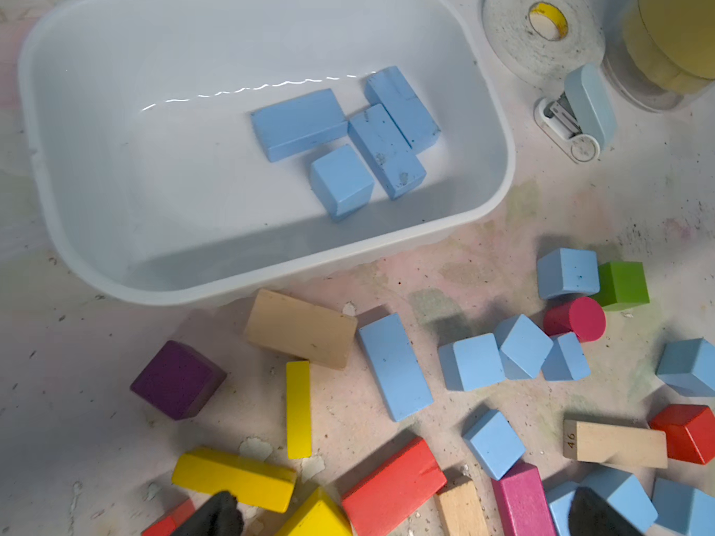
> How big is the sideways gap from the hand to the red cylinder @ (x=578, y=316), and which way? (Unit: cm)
12.4 cm to the right
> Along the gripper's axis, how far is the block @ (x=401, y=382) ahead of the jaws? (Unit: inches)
4.5 in
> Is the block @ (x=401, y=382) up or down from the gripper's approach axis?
down
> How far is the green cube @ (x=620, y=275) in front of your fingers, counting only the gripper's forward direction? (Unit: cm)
17.7 cm
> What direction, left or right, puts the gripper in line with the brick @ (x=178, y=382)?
left
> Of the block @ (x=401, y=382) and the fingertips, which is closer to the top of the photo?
the block @ (x=401, y=382)
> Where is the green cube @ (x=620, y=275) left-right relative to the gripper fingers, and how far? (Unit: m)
0.163 m to the right
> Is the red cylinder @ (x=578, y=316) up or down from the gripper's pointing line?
down
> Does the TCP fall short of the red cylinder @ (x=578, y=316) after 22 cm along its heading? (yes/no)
no
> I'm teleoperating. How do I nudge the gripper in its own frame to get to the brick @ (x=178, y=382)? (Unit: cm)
11.8 cm to the left; 3.4 cm down; 8.4 cm forward
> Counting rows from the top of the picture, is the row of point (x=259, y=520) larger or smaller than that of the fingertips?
larger
